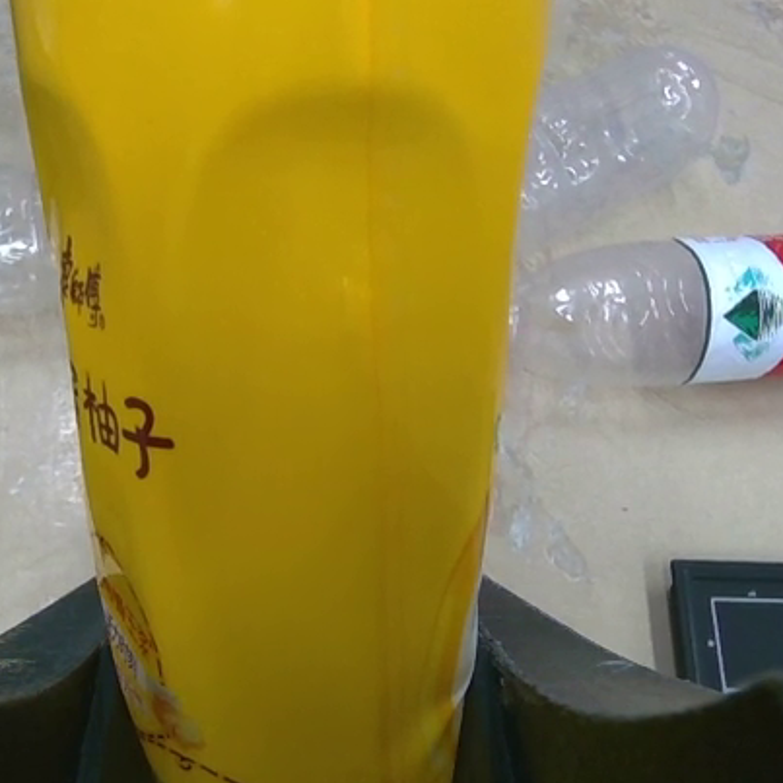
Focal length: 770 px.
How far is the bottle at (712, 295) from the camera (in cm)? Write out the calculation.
Physical size ≈ 6.1 cm
Edges: (710, 240), (717, 382)
Apparent size = √((717 - 710)² + (382 - 240)²) = 142 px
Distance from the camera = focal length × physical size / apparent size = 770 × 6.1 / 142 = 33.1 cm
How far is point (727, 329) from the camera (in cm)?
31.4
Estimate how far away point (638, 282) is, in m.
0.32
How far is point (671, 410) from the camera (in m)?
0.36
